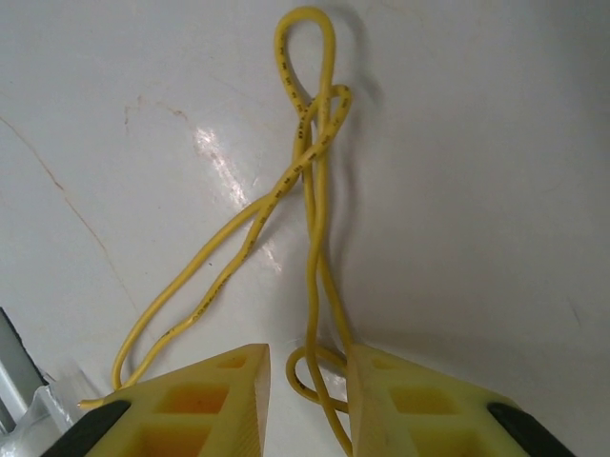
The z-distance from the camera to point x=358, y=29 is 8.9 cm.
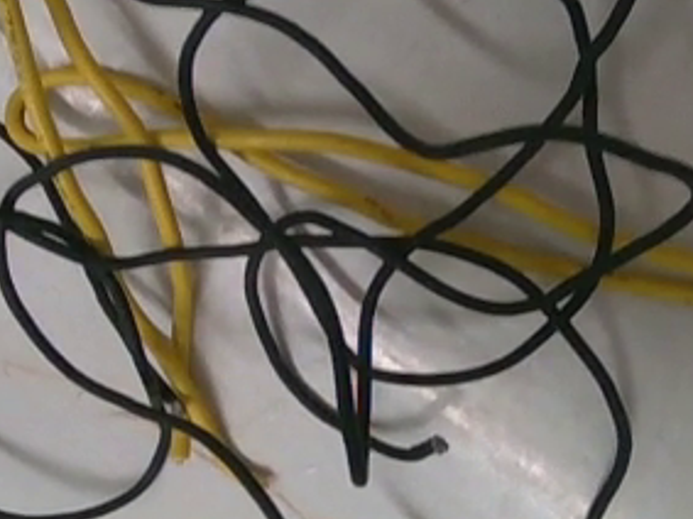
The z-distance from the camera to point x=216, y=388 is 14.6 cm.
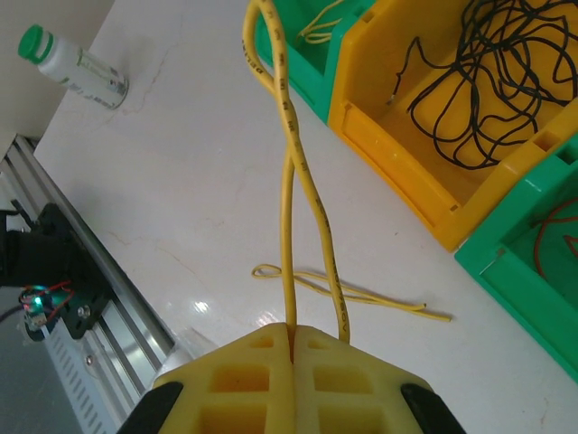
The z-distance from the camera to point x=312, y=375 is 6.8 cm.
